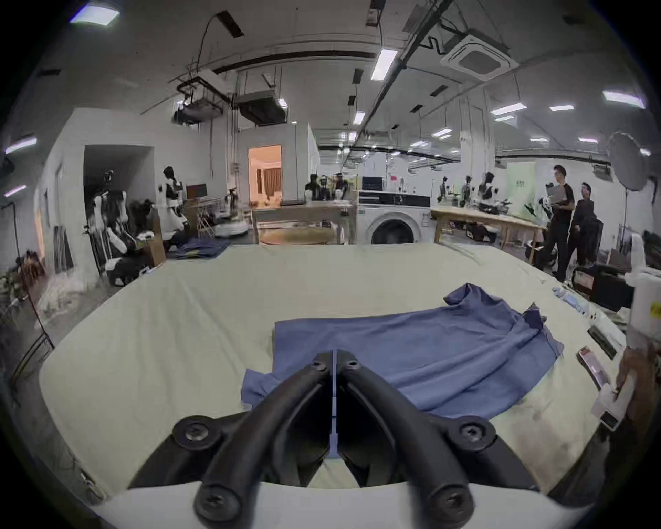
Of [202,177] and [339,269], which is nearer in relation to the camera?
[339,269]

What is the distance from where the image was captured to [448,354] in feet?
0.998

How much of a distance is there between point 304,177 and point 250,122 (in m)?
2.705

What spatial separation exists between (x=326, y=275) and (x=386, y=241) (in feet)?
3.146

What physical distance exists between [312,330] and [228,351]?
0.169 metres

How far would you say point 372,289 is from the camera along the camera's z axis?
1.832 feet

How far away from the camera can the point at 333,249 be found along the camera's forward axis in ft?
3.123

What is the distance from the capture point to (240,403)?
0.725ft

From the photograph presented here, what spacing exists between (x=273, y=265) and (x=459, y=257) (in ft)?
2.745

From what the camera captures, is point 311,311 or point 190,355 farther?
point 311,311

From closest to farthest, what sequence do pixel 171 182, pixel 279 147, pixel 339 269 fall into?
1. pixel 339 269
2. pixel 171 182
3. pixel 279 147

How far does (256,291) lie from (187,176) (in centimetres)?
553.2

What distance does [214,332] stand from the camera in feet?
1.180

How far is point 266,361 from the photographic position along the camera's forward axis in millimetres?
305

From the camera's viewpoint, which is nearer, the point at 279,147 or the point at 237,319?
the point at 237,319

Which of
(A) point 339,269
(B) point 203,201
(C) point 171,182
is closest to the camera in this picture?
(A) point 339,269

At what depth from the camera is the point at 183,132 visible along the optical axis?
136.14 inches

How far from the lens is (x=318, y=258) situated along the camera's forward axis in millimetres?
818

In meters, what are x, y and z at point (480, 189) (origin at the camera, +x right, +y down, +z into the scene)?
(3.335, -1.680, 3.343)

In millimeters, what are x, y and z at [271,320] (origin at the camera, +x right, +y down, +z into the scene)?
(-134, 124, 418)

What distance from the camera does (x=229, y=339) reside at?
1.141 ft

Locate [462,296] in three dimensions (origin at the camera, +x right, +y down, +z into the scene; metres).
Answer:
(0.335, 0.079, 0.424)

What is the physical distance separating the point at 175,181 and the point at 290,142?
3858 millimetres
